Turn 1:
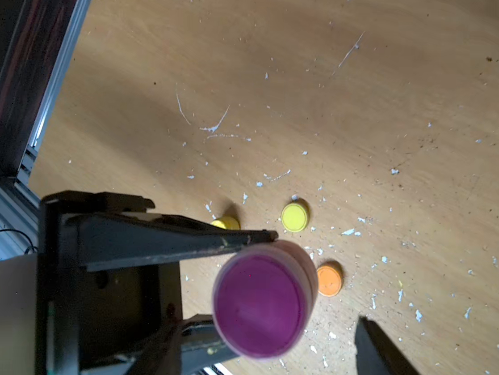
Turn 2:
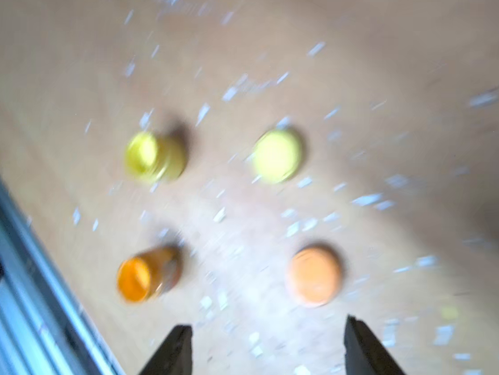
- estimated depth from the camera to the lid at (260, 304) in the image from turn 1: 9.4 centimetres
